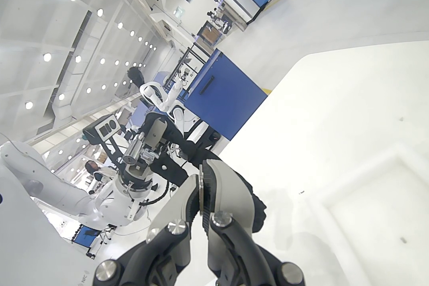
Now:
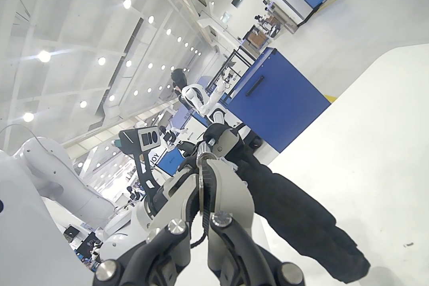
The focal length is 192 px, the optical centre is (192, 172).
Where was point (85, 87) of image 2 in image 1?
[31, 85]
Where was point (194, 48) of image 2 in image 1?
[149, 43]
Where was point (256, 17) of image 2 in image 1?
[208, 13]
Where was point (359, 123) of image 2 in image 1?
[280, 115]
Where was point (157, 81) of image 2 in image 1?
[112, 77]
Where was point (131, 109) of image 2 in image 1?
[85, 108]
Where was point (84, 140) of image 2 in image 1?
[33, 145]
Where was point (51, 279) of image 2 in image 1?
[50, 256]
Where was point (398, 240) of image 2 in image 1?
[296, 190]
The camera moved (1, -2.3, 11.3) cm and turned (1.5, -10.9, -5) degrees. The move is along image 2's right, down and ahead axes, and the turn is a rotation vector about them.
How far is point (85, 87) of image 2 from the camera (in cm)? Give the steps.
Same point in image 1: (31, 85)
Lens distortion: too large to triangulate
Estimated depth ≈ 426.4 cm
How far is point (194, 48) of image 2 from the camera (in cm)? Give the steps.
Same point in image 1: (149, 43)
Lens distortion: small
Corrected for the turn = (149, 43) rotated by (-1.5, 10.9, 5) degrees = (197, 51)
Disparity in x = 197 − 194 = 3 px, too small to triangulate
Estimated depth ≈ 587.4 cm
